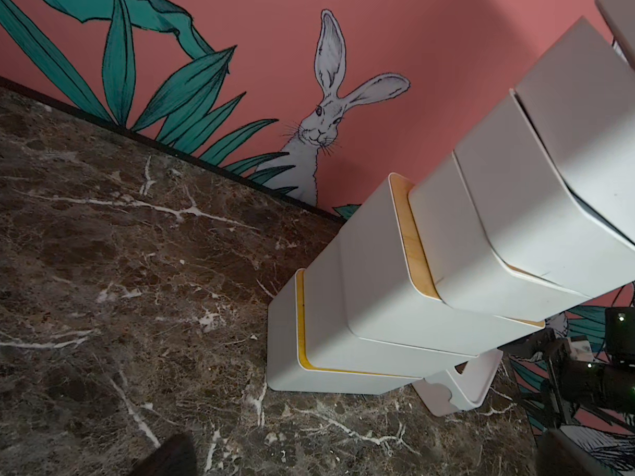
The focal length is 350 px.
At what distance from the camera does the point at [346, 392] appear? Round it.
around 0.50 m
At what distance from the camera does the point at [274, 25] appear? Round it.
around 0.49 m
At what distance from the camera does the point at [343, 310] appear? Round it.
around 0.36 m
